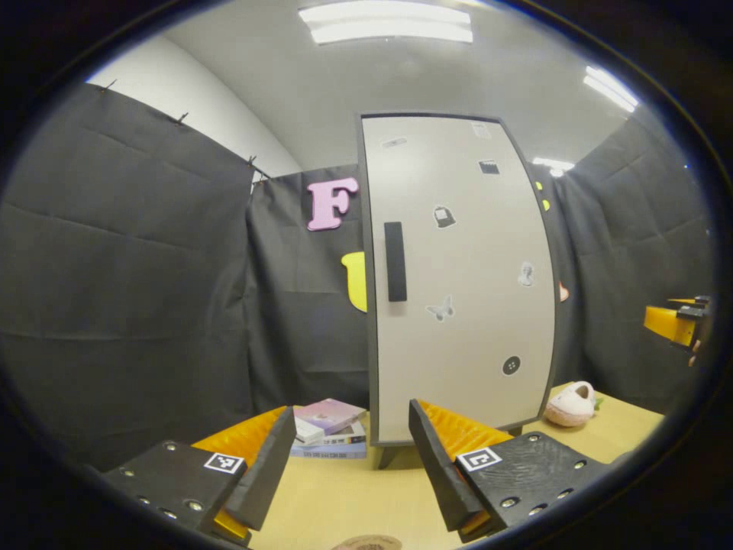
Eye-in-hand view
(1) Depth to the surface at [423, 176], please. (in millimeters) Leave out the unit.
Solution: 471
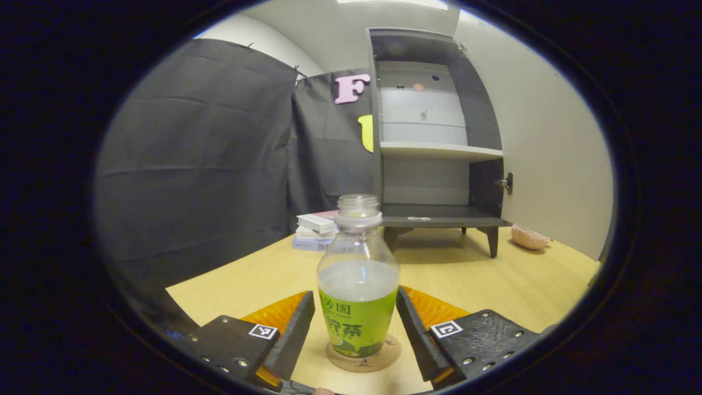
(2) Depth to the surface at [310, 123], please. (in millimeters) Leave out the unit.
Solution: 1125
